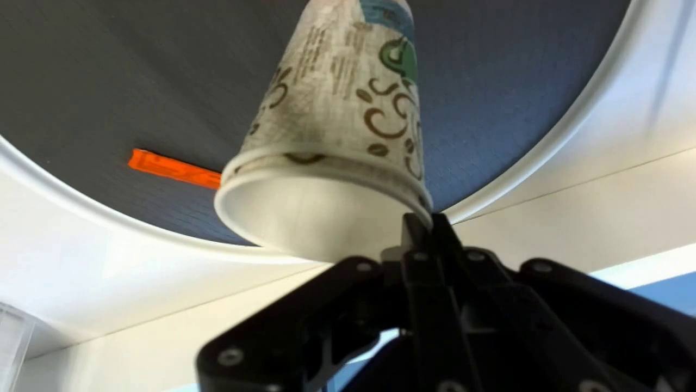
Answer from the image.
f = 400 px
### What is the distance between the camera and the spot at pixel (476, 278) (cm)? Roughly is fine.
11 cm

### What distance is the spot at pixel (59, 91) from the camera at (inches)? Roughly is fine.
10 in

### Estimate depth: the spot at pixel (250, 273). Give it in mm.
499 mm

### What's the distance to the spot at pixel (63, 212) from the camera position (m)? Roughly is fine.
0.36 m

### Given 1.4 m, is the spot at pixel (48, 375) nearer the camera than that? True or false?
true

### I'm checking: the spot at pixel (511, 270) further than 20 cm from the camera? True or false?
false

